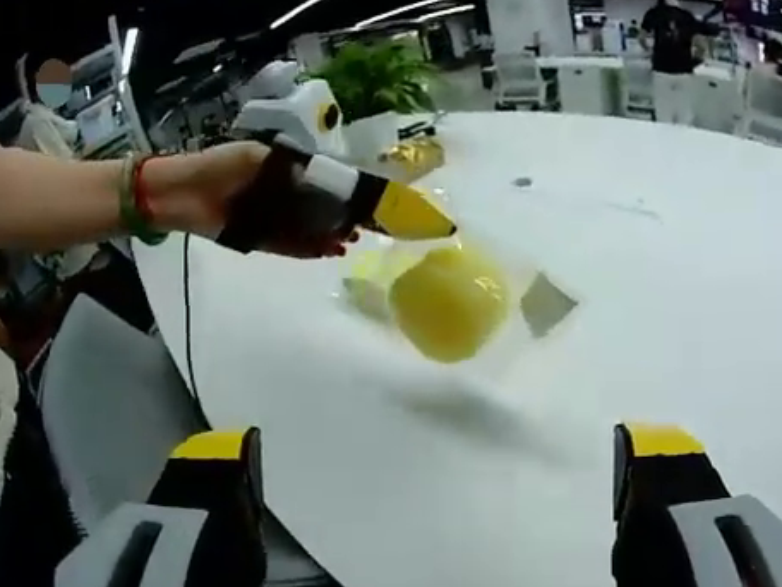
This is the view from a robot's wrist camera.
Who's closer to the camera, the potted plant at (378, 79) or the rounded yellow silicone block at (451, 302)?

the rounded yellow silicone block

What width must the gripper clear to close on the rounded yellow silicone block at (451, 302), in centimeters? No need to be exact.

8 cm

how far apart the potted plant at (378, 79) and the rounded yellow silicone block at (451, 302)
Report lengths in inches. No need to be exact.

29 in

